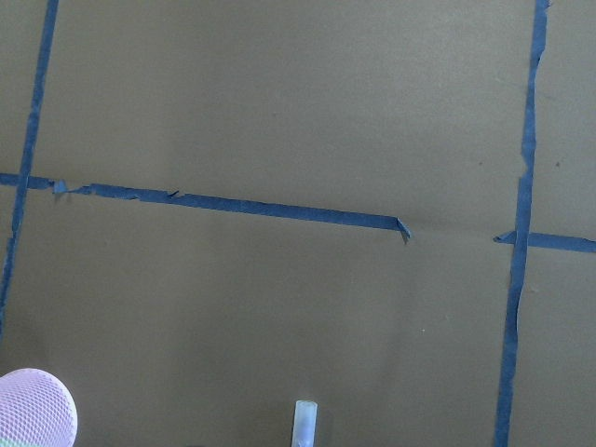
Along the camera's viewing axis, the spot at x=450, y=122 is 32.9 cm out.
In camera coordinates, the spot at x=298, y=222 has a depth of 33.4 cm.
The actual distance between the spot at x=218, y=183 and the spot at x=298, y=222 is close to 7.1 cm.
The scene depth at the spot at x=234, y=331 is 33.1 cm.
Straight-line distance, the spot at x=538, y=360 to the spot at x=308, y=428: 17.3 cm.
The scene depth at the spot at x=308, y=428 is 31.1 cm.
